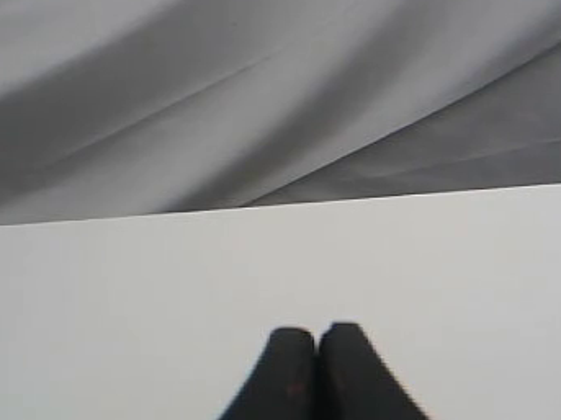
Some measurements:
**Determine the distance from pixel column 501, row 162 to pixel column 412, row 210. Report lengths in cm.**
Just about 64.5 cm.

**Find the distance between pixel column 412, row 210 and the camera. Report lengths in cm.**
It's about 60.1 cm away.

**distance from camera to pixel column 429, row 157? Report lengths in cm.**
Estimated at 121.1 cm.

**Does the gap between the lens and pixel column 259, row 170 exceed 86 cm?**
yes

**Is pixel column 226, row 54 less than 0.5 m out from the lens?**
no

